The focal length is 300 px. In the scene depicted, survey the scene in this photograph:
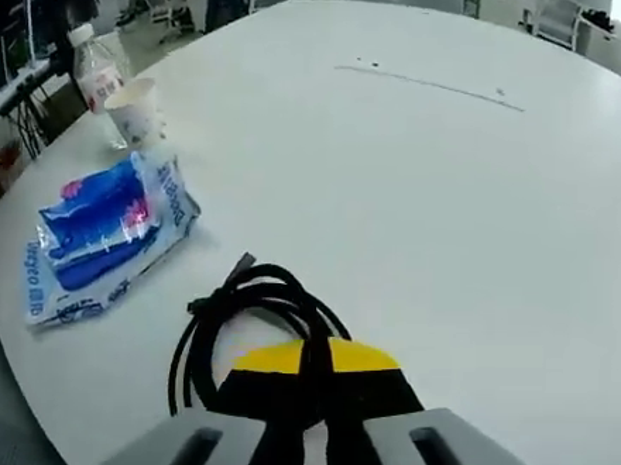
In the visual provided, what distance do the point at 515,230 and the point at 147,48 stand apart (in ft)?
16.161

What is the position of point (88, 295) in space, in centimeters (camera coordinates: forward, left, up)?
(19.8, 18.6, -5.8)

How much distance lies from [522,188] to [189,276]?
30.1 cm

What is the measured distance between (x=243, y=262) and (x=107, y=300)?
119 millimetres

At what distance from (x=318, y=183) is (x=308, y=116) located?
0.375 ft

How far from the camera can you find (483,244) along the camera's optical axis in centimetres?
20.1

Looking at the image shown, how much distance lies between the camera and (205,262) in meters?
0.217

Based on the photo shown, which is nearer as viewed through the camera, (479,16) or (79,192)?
(79,192)

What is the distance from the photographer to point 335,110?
12.85 inches

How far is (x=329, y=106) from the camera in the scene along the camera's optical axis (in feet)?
1.096

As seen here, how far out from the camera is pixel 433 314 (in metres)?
0.176

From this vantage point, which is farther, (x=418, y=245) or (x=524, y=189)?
(x=524, y=189)

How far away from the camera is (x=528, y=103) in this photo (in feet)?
1.055

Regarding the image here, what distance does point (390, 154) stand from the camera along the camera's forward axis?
27.1 cm

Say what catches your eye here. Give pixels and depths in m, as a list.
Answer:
- table [477, 202]: 0.226 m

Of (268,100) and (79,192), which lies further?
(268,100)

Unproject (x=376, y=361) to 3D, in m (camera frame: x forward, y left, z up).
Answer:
(0.088, -0.021, -0.042)

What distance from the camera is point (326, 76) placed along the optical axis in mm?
387
